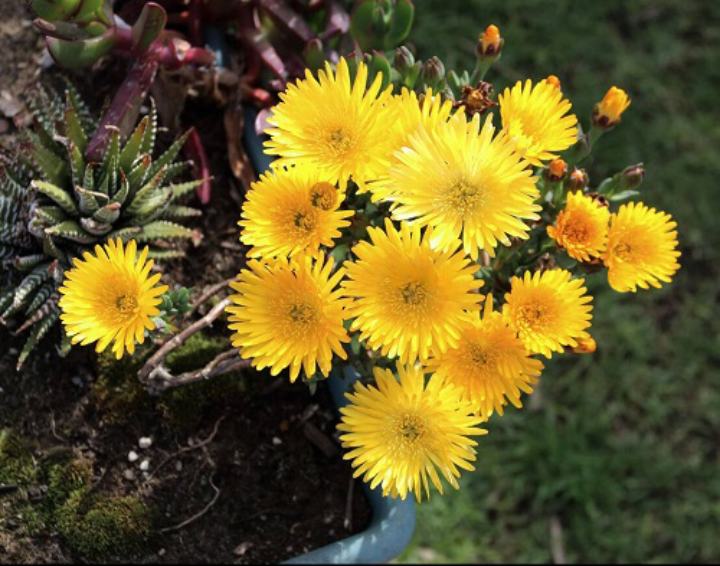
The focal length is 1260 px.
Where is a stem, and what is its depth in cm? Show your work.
Position in the image: (123, 107)
Edge pixels: (91, 160), (153, 59)
Size in the image = sqrt((153 - 91)**2 + (160 - 59)**2) = 119 px
Actual size ~ 5.2 cm
Depth = focal length * actual size / size in the image = 1260 * 5.2 / 119 = 55.1 cm
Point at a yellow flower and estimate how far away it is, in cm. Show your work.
Position in the image: (464, 186)
Edge pixels: (396, 153), (537, 218)
Size in the image = sqrt((537 - 396)**2 + (218 - 153)**2) = 155 px
Actual size ~ 5.8 cm
Depth = focal length * actual size / size in the image = 1260 * 5.8 / 155 = 47.1 cm
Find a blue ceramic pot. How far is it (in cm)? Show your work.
Position in the image: (386, 510)
Edge pixels: (248, 108), (378, 562)
Size in the image = sqrt((378 - 248)**2 + (562 - 108)**2) = 472 px
Actual size ~ 20.8 cm
Depth = focal length * actual size / size in the image = 1260 * 20.8 / 472 = 55.5 cm
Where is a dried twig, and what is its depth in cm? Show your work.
Position in the image: (156, 360)
Edge pixels: (144, 383), (225, 298)
Size in the image = sqrt((225 - 144)**2 + (383 - 298)**2) = 117 px
Actual size ~ 4.9 cm
Depth = focal length * actual size / size in the image = 1260 * 4.9 / 117 = 52.8 cm
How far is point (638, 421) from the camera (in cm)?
73.0
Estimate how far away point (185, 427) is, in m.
0.564
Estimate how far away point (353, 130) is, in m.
0.486
